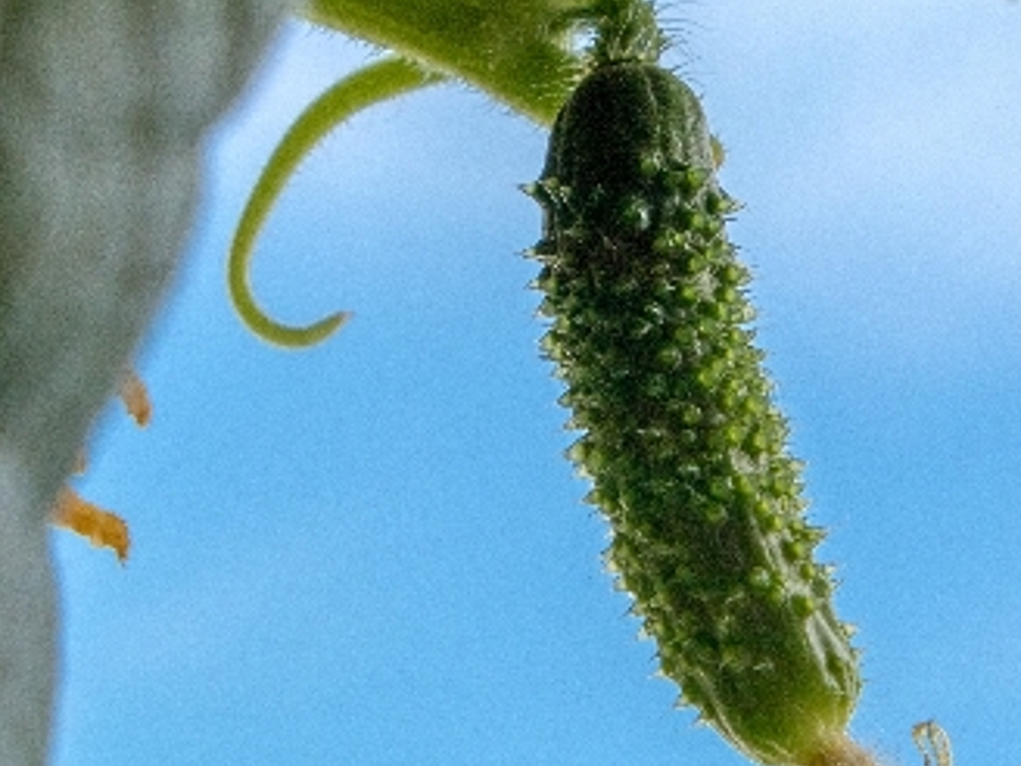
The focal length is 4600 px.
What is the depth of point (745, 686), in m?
0.29
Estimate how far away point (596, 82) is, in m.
0.28
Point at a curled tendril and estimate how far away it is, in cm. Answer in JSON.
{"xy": [284, 172], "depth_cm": 33.8}
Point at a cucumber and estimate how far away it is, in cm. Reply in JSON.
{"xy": [686, 406], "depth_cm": 28.5}
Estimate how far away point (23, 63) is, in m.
0.16
